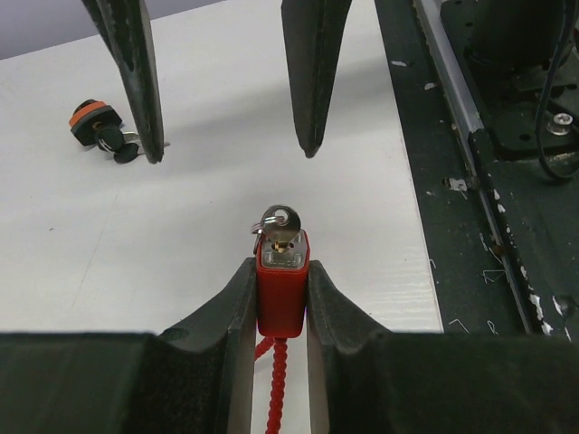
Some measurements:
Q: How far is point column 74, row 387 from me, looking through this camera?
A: 0.031 m
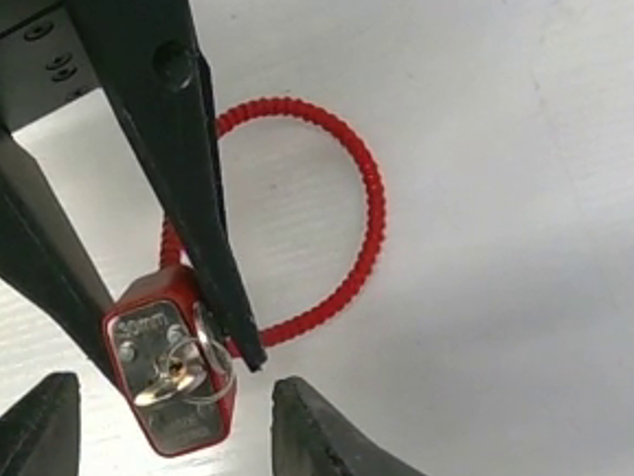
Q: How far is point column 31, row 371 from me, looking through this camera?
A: 0.259 m
